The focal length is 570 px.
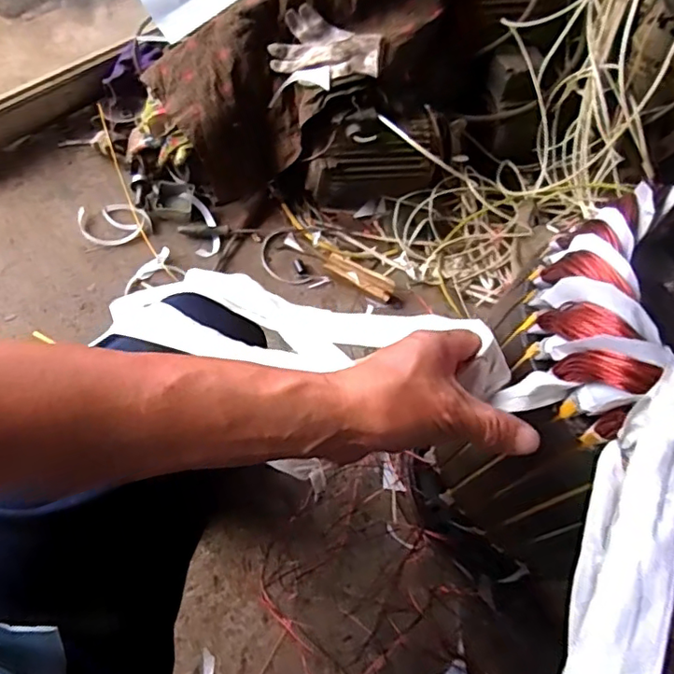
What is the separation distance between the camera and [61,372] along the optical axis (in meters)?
0.29

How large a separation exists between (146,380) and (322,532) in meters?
0.63

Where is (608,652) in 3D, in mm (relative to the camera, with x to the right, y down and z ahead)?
(91, 108, 226)

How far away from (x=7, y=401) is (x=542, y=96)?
1108mm

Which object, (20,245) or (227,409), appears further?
(20,245)

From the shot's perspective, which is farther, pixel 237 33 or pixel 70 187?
pixel 70 187

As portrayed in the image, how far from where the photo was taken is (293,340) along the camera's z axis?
0.47 meters

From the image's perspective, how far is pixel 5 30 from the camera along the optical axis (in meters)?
1.23

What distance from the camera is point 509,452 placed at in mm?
356

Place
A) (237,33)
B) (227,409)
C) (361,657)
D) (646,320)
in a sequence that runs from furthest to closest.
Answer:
(237,33), (361,657), (646,320), (227,409)

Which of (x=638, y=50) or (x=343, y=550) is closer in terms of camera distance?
(x=343, y=550)

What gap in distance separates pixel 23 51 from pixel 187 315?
3.818 feet

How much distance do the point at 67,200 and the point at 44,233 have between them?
0.10 meters

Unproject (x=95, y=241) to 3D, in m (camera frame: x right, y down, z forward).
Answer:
(-0.464, -0.183, 1.018)

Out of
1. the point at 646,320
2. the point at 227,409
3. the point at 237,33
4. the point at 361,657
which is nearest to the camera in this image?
the point at 227,409

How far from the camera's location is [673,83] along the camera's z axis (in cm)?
111.6

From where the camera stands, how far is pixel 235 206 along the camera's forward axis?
1.09 m

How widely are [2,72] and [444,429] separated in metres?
1.36

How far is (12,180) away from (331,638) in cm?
100.7

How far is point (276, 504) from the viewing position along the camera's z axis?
0.88m

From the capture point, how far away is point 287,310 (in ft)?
1.64

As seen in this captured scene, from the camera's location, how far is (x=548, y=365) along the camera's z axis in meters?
0.39

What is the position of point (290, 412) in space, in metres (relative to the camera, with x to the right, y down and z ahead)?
(-0.028, 0.041, 0.320)
